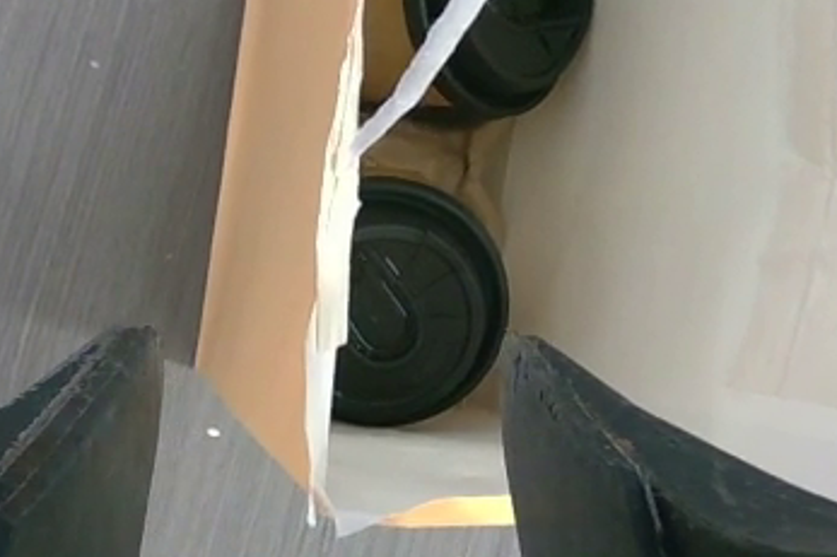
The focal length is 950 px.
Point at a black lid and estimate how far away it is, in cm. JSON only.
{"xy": [430, 283], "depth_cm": 31.1}
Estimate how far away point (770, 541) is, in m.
0.066
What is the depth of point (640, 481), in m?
0.085
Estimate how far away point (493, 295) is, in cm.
31.7
